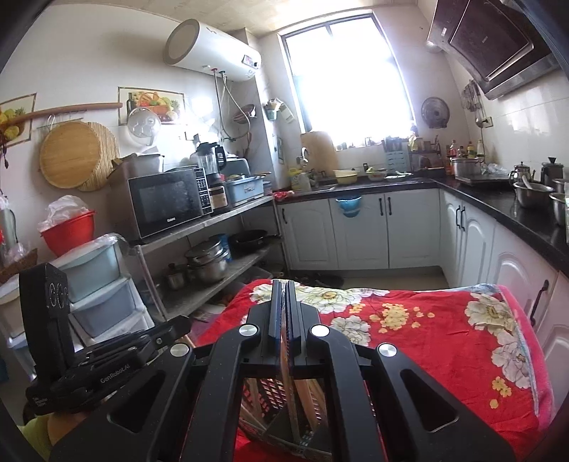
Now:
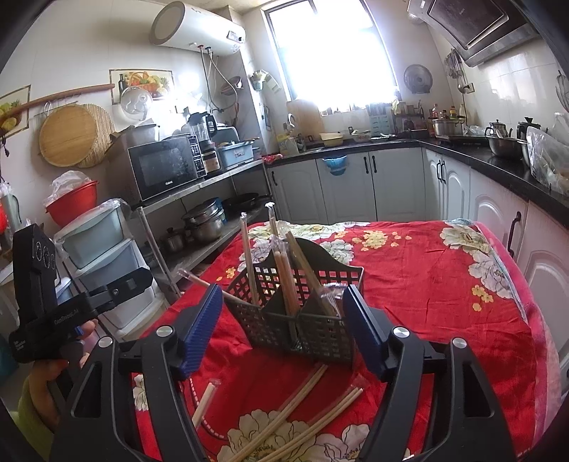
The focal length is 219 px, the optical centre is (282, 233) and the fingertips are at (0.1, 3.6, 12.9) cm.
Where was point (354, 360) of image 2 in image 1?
out of view
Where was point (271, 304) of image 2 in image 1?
[276, 425]
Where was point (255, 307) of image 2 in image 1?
[258, 426]
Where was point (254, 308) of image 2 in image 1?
[257, 427]
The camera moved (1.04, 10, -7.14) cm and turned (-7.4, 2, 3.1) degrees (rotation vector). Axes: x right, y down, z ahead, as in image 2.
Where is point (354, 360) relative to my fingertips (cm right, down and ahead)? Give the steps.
Same point in image 1: out of view, so can't triangulate
Estimated depth ≈ 23.7 cm
Right of the camera ≈ 9.2 cm
Down from the camera ≈ 16.4 cm
Offset = (right, down, depth) - fingertips = (9.2, 16.4, 23.7) - (0.1, 3.6, 12.9) = (9.1, 12.8, 10.8) cm
Between the fingers? no
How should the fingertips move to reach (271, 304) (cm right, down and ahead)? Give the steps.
Same point in image 1: (276, 425)
Lens distortion: too large to triangulate
Estimated depth ≈ 27.0 cm
Right of the camera ≈ -1.4 cm
Down from the camera ≈ 9.0 cm
Offset = (right, down, depth) - fingertips = (-1.4, 9.0, 27.0) - (0.1, 3.6, 12.9) = (-1.5, 5.4, 14.1) cm
Between the fingers? no
